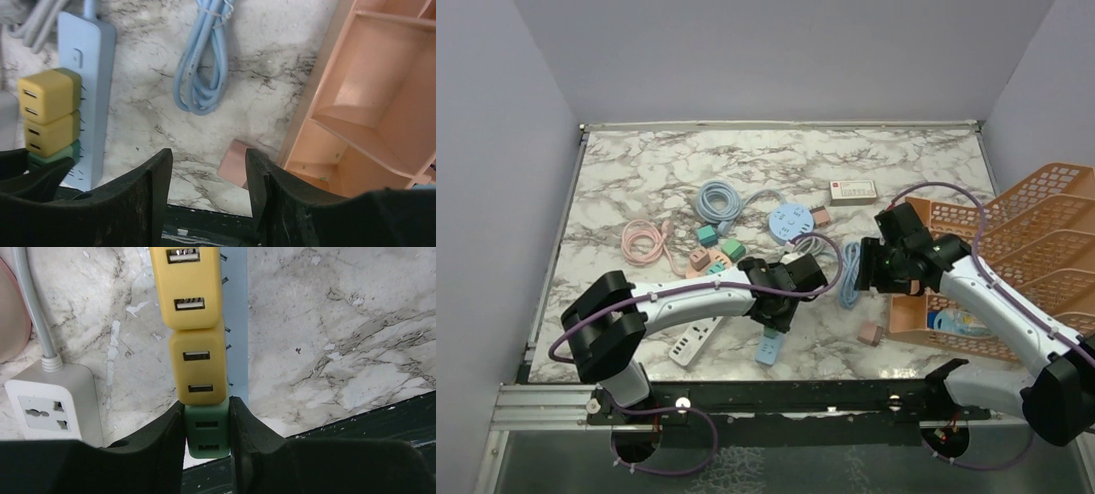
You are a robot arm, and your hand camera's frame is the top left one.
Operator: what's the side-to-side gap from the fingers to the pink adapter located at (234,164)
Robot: Right 0.9 in
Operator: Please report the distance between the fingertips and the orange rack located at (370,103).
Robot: About 5.4 in
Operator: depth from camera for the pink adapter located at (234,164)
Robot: About 9.3 in
